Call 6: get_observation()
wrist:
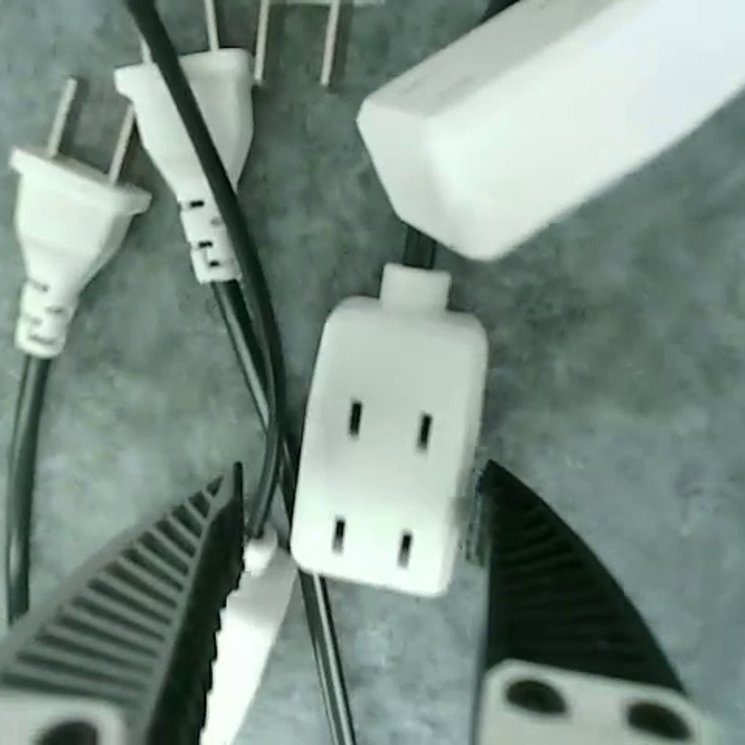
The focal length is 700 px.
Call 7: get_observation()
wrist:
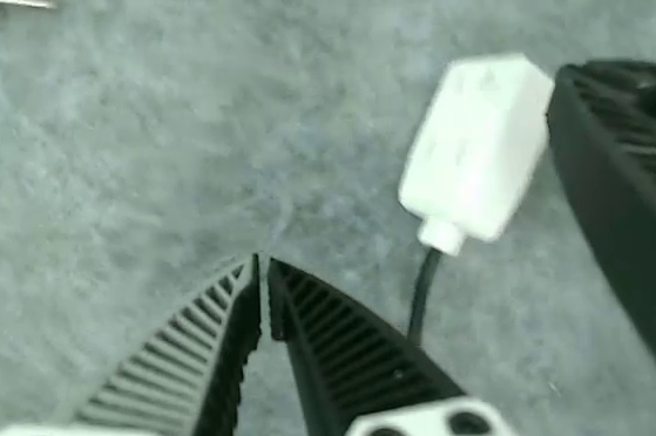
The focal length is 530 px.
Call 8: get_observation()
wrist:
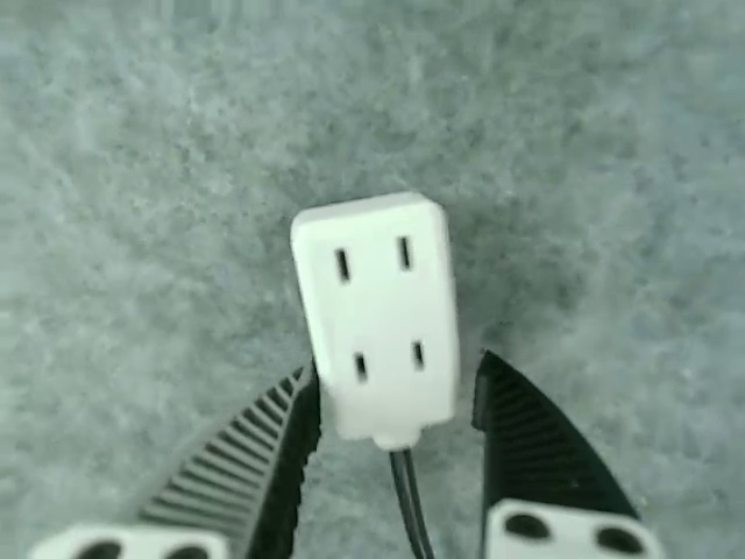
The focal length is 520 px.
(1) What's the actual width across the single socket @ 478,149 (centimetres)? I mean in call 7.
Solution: 3.7
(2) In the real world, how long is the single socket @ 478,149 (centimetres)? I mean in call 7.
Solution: 6.1
